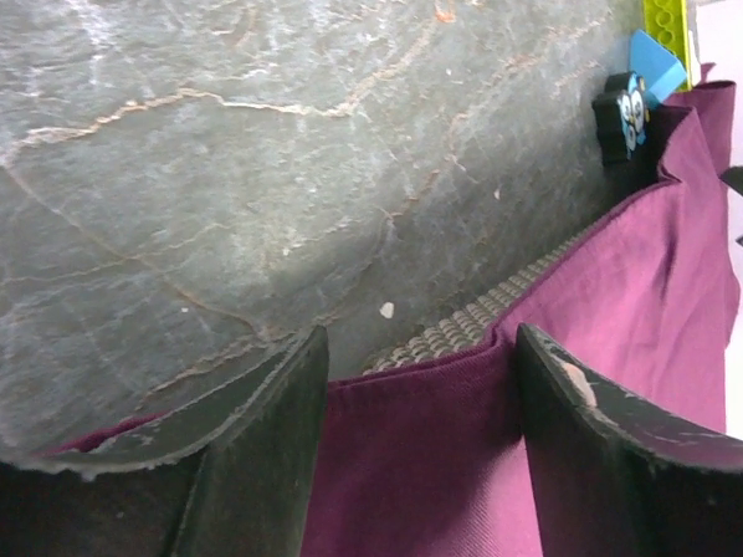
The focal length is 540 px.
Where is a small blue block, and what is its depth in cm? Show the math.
Position in the image: (656, 65)
Endpoints: (639, 31), (670, 94)
Apparent size = √((670 - 639)² + (94 - 31)²) = 70 px
True size ≈ 5.8 cm
Distance = focal length × true size / apparent size = 540 × 5.8 / 70 = 44.7 cm
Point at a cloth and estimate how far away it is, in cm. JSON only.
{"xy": [423, 499], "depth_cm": 13.1}
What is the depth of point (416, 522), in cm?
13.1
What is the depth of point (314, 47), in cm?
17.6
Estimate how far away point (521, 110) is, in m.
0.290
